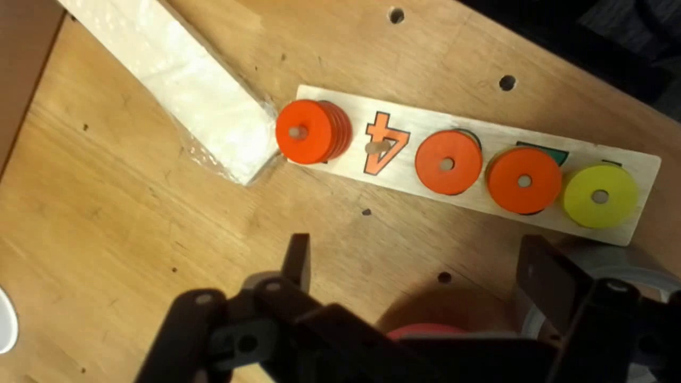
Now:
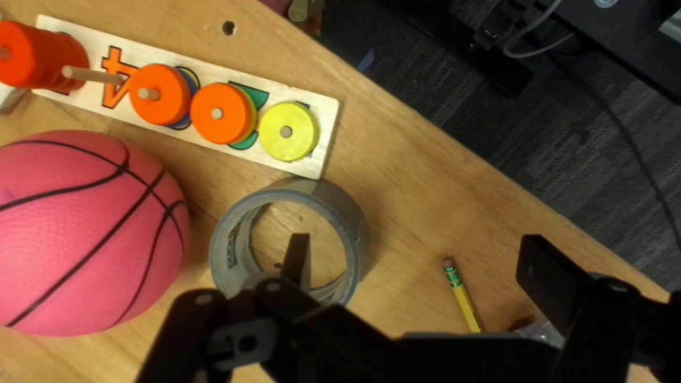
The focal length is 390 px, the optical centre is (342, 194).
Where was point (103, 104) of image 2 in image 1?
[365, 171]
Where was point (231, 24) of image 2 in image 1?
[510, 78]
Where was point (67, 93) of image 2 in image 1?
[326, 162]
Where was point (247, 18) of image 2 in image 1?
[530, 71]
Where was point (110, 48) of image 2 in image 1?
[377, 113]
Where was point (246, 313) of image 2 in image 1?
on the gripper
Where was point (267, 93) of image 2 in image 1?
[565, 153]
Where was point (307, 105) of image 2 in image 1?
[619, 164]
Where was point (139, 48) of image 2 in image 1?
[409, 112]
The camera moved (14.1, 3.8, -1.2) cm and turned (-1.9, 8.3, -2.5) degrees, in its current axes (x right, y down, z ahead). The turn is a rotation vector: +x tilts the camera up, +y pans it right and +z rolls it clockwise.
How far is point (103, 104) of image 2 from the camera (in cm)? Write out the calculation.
Same point in image 1: (365, 171)
Lens distortion: small
With the camera's turn undone = (365, 171) rotated by (1.9, -8.3, 2.5) degrees = (310, 158)
Shift in x = 310 - 103 = 207 px
Pixels from centre = 310 - 342 = -32 px
Depth = (focal length × move right - pixels from centre × move ahead) / shift = (390 × 14.1 - (-32) × (-1.2)) / 207 = (5499 - 38.4) / 207 = 5460.6 / 207 = 26.4 cm
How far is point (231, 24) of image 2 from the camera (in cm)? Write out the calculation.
Same point in image 1: (510, 78)
Lens distortion: small
With the camera's turn undone = (510, 78) rotated by (1.9, -8.3, 2.5) degrees = (453, 76)
Shift in x = 453 - 231 = 222 px
Pixels from centre = 453 - 342 = 111 px
Depth = (focal length × move right - pixels from centre × move ahead) / shift = (390 × 14.1 - 111 × (-1.2)) / 222 = (5499 - (-133.2)) / 222 = 5632.2 / 222 = 25.4 cm
